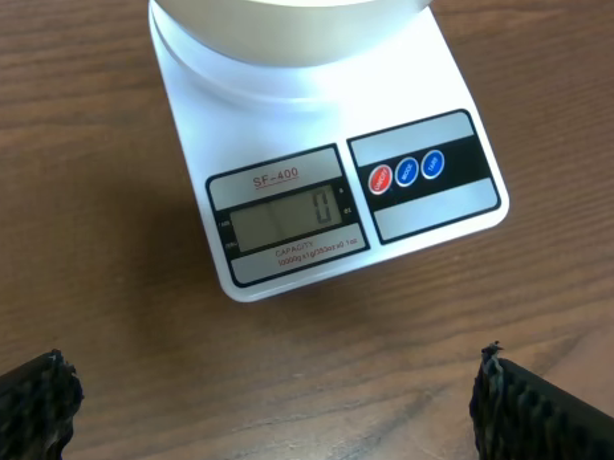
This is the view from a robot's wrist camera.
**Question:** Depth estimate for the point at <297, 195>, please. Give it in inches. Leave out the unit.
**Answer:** 8.2

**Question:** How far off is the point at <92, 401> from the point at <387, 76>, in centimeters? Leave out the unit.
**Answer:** 21.7

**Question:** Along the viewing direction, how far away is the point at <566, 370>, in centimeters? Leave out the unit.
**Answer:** 22.1

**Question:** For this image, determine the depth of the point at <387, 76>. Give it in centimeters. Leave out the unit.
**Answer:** 22.8

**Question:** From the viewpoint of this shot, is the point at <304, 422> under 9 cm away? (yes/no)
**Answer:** No.

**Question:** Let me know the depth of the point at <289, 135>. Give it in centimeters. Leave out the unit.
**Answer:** 21.4

